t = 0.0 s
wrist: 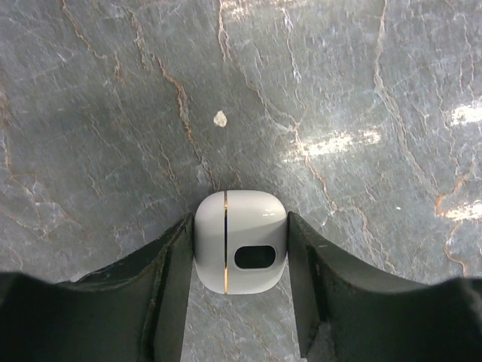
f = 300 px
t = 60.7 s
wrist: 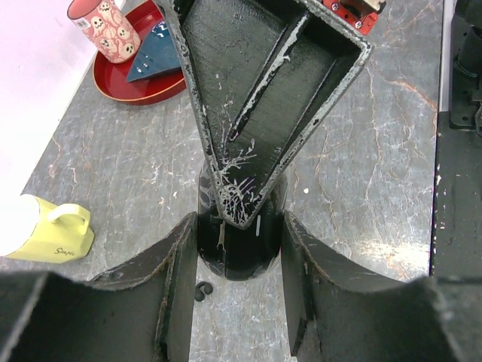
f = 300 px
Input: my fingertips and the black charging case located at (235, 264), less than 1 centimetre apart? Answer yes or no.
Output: No
